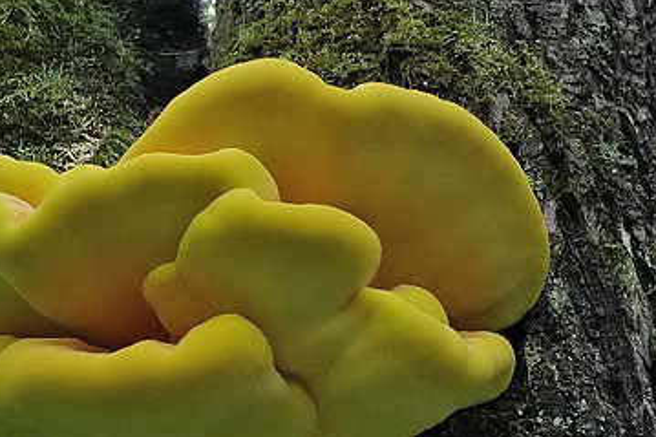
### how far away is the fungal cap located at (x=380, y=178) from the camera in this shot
I'd say 59.8 centimeters.

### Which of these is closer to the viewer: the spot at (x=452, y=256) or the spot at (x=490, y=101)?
The spot at (x=452, y=256) is nearer the lens.

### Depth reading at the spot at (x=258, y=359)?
It's 54.5 centimeters away.

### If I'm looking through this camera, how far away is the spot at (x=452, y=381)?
56.5 centimeters from the camera.

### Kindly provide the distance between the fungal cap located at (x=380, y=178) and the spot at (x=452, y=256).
approx 5.4 centimeters

